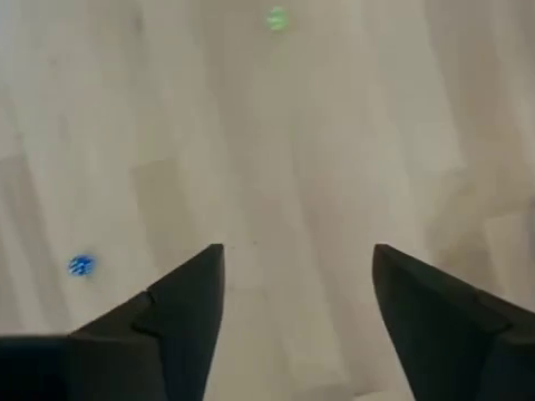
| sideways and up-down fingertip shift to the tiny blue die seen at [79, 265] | left by 0.188 m / down by 0.119 m |
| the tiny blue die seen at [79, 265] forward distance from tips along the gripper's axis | 0.197 m |
